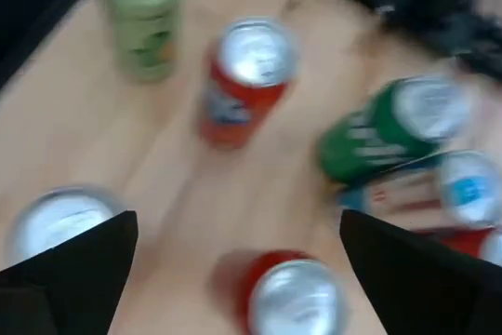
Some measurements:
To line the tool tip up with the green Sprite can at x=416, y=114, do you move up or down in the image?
Up.

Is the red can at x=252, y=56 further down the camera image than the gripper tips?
No.

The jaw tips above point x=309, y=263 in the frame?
Yes.

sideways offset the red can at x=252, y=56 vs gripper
1.4 cm to the right.

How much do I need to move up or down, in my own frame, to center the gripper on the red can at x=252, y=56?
5.6 cm up.

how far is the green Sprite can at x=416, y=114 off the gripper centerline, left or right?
12.8 cm to the right.

